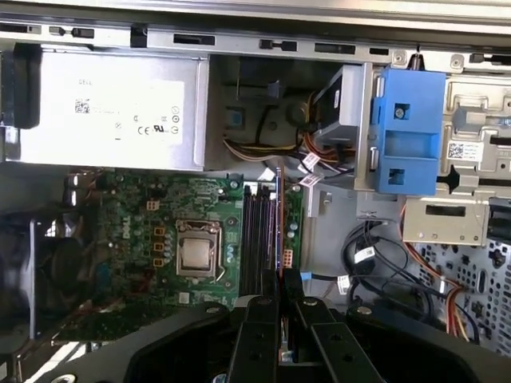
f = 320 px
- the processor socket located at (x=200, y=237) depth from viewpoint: 36.5 cm
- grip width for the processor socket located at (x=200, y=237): 5.1 cm
